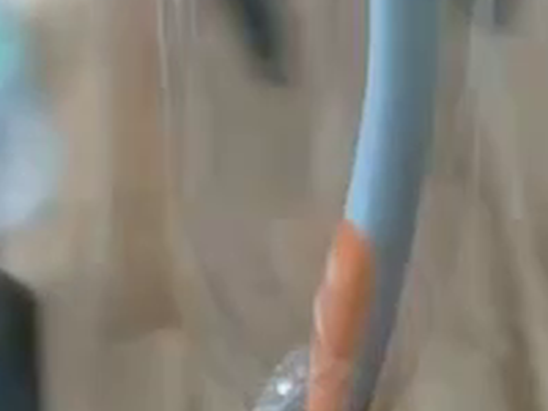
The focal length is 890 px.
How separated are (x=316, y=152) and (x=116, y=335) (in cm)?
11.2

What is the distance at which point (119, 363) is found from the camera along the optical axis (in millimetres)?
360

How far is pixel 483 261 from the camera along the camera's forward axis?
0.312 meters

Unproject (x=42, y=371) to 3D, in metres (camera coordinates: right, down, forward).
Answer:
(-0.100, 0.071, 0.373)

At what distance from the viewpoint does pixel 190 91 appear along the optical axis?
0.400 meters

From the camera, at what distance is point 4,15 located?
0.458m

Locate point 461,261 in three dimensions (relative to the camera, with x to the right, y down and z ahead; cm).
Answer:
(6.6, 2.0, 31.5)

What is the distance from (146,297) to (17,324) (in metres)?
0.057

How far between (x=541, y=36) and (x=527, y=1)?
0.67 inches

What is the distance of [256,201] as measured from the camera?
0.363 meters

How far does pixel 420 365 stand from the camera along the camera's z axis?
0.306 m

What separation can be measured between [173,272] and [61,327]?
5.9cm

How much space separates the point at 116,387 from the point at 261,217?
9.1cm

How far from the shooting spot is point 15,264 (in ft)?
1.329

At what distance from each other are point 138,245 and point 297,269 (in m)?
0.077

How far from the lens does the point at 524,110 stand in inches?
12.92

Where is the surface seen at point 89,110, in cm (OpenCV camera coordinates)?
(-8.7, -4.3, 42.2)

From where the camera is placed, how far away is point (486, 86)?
33.9 cm
